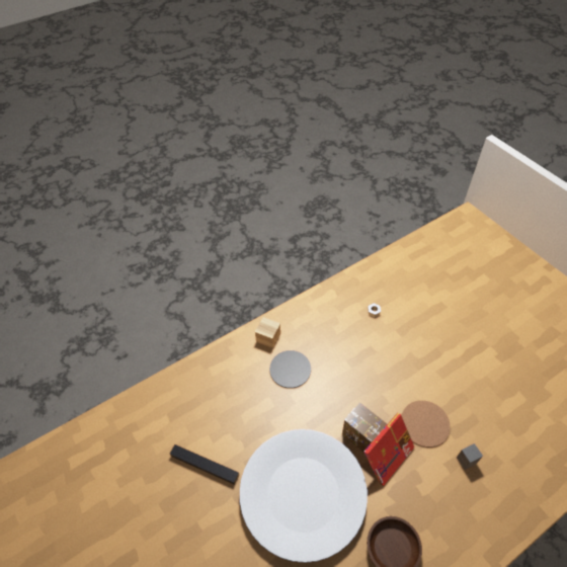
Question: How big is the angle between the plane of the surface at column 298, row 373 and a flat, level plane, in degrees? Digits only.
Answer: 0

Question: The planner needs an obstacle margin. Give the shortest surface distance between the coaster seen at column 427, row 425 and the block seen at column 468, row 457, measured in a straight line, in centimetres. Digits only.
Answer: 3.4

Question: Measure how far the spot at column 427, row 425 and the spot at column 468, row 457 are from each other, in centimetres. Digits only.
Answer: 9.8

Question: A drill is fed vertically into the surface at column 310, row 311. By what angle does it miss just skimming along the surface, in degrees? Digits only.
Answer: 90

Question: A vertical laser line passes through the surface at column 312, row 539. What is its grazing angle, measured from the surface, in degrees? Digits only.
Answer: 69

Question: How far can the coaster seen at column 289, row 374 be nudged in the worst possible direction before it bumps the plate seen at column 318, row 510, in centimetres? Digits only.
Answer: 10.0

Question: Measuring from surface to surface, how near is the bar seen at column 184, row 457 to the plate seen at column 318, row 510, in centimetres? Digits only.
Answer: 1.2

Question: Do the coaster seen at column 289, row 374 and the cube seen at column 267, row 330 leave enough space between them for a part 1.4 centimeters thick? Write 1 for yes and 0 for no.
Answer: 1

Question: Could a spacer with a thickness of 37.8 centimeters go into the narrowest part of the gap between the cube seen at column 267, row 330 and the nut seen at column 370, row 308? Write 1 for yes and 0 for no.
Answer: 0

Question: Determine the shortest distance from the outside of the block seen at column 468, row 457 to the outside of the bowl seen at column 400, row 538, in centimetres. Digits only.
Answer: 15.2

